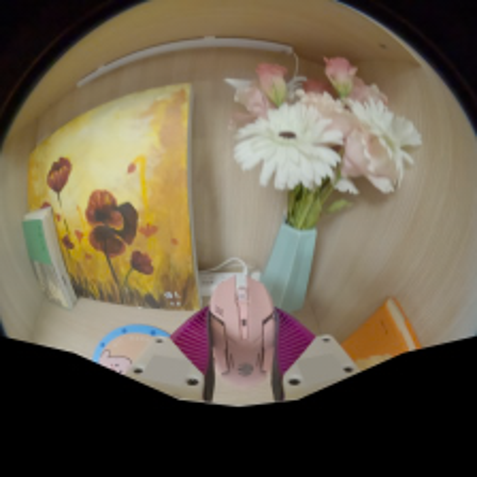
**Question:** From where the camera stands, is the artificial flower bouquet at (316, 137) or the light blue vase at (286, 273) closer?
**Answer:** The artificial flower bouquet.

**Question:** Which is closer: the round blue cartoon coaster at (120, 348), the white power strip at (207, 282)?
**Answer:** The round blue cartoon coaster.

